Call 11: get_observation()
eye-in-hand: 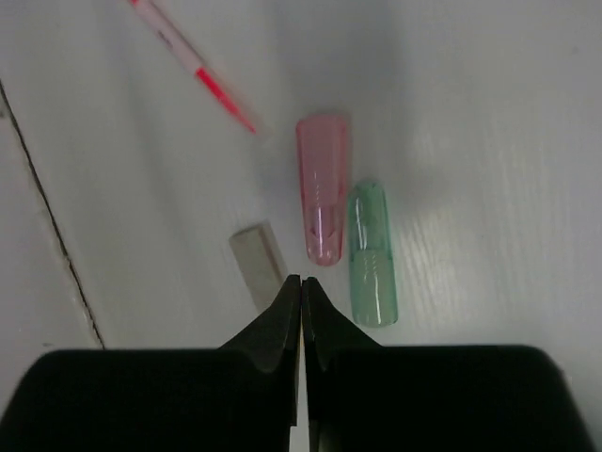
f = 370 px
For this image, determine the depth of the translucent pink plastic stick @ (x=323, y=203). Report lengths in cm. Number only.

20.5

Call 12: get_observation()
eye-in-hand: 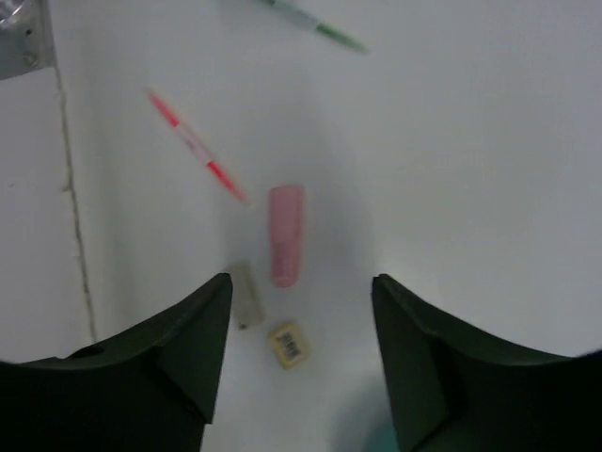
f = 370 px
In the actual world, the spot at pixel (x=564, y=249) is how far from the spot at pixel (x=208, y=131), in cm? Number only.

32.2

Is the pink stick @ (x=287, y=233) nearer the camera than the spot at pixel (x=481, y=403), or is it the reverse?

spot at pixel (x=481, y=403)

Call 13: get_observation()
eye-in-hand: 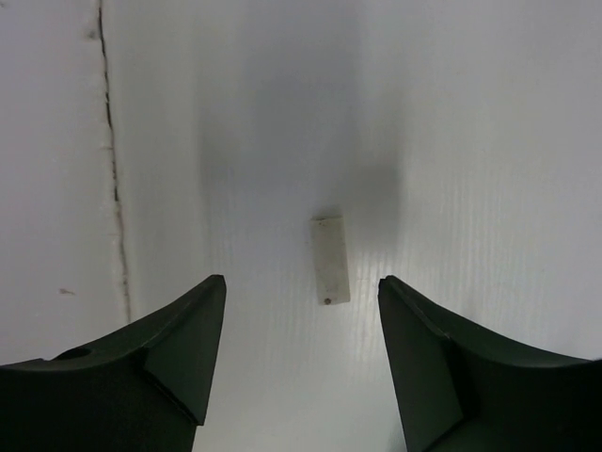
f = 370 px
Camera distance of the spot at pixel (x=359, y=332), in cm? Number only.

24.2

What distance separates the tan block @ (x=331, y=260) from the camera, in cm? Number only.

22.4

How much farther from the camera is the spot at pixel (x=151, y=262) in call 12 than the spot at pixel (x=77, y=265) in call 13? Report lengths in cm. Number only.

7.7

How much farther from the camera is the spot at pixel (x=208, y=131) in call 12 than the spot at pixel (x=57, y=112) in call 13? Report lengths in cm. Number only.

10.8

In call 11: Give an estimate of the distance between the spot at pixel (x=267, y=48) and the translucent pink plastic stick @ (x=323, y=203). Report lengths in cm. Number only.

8.9

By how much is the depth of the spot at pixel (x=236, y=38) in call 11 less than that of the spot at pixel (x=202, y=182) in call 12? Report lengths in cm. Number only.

13.3

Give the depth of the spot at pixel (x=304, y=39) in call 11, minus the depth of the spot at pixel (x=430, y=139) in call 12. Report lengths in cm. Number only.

-12.6

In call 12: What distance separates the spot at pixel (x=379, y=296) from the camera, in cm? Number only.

14.1

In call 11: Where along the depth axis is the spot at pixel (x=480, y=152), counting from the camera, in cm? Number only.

19.4

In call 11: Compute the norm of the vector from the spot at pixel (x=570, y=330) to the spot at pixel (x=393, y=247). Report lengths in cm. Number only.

11.1

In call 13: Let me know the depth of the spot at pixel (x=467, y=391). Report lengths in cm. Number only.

7.0

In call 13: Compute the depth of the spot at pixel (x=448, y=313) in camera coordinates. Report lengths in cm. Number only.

10.1

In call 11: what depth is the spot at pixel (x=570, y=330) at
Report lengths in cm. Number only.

20.9

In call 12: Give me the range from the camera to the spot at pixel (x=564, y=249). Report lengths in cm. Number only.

29.9

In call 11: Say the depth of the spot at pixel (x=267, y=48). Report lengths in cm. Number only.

19.9

